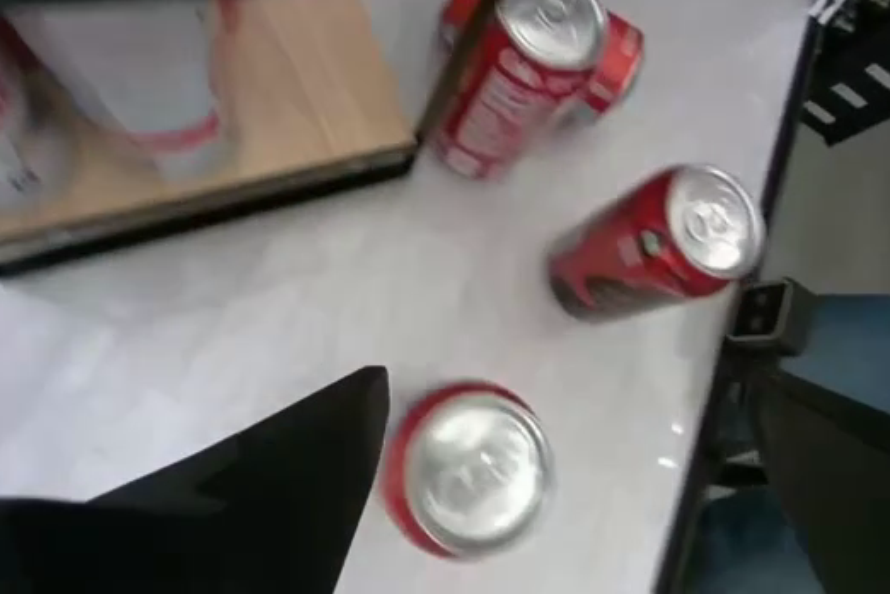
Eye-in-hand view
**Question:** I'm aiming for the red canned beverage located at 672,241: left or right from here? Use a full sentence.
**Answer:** From the hand's current position, the red canned beverage located at 672,241 is to the right.

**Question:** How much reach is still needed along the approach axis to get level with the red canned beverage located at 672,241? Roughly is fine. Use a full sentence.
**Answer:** Along the tool axis, the red canned beverage located at 672,241 sits beyond the tool tip by 0.14m.

